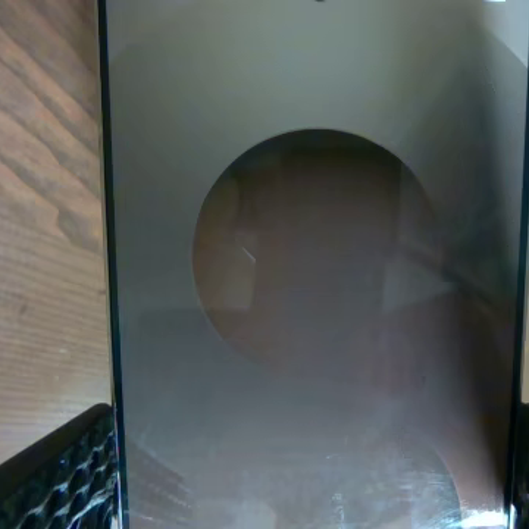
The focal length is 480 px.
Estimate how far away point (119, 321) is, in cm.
8.7
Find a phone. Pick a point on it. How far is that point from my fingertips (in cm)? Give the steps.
Where the fingertips would meet: pixel (315, 433), depth ≈ 9.5 cm
Phone: pixel (319, 122), depth ≈ 8.3 cm
Forward = object depth - fingertip depth = 8.3 - 9.5 = -1.2 cm
Right of the fingertips ≈ 0.1 cm
Down from the fingertips ≈ -5.8 cm
Total distance = √(forward² + right² + down²) = √((-1.2)² + 0.1² + (-5.8)²) = 5.9 cm
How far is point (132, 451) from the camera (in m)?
0.091
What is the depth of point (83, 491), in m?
0.084
